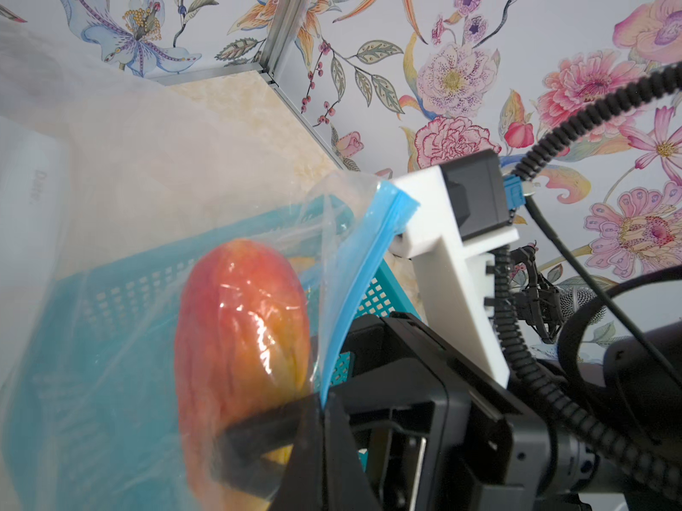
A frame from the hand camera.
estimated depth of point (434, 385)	10.5 centimetres.
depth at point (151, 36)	40.1 centimetres.
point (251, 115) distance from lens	51.5 centimetres.
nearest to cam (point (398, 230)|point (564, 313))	Point (398, 230).
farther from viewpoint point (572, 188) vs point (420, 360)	Point (572, 188).
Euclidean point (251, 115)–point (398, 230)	50.4 centimetres.
